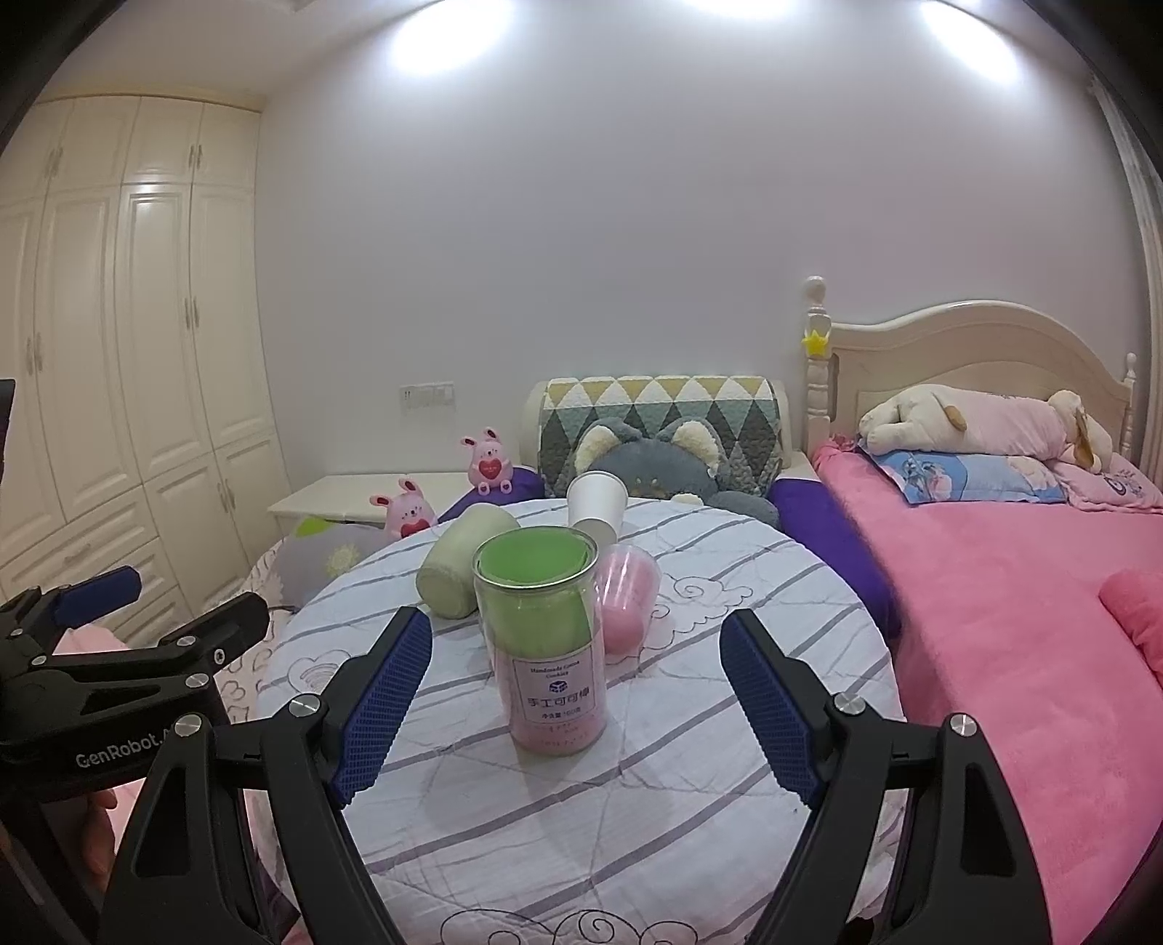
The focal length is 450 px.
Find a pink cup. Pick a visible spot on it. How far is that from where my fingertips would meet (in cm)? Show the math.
Where the fingertips would meet: pixel (577, 622), depth: about 12.9 cm
Pink cup: pixel (627, 572), depth: about 33.6 cm
Forward = object depth - fingertip depth = 33.6 - 12.9 = 20.7 cm
Right of the fingertips: about 4.0 cm
Down from the fingertips: about 2.0 cm
Total distance = sqrt(forward^2 + right^2 + down^2) = sqrt(20.7^2 + 4.0^2 + 2.0^2) = 21.2 cm
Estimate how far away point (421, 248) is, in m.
1.31
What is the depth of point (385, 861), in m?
0.17
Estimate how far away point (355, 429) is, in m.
1.68
